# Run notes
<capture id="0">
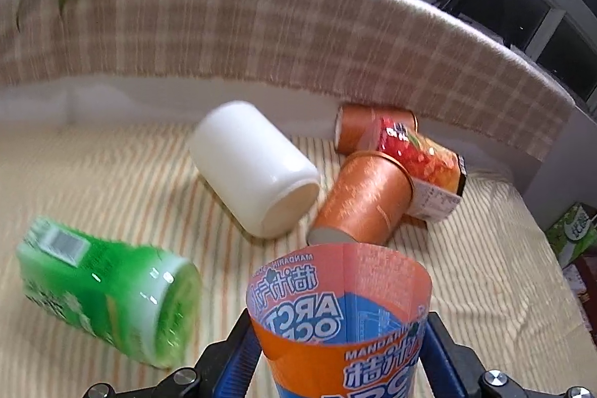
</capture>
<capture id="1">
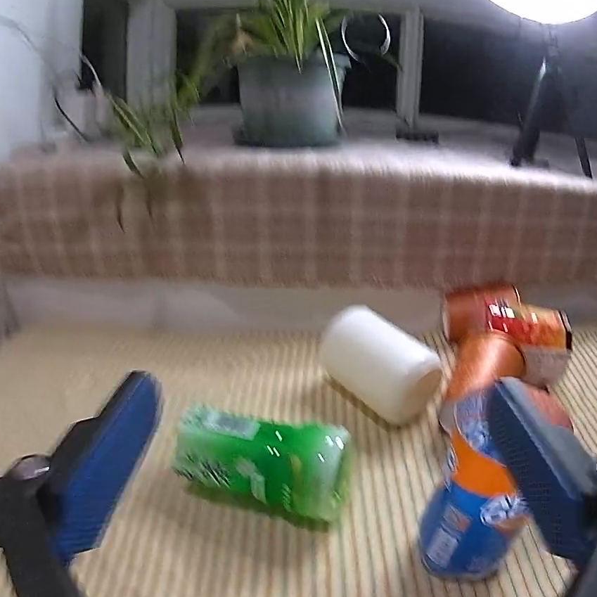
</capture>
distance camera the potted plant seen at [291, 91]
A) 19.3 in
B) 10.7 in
A)
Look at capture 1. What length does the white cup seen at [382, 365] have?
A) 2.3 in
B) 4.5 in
B)
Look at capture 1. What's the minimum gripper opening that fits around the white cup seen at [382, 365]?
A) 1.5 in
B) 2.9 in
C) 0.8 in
B)
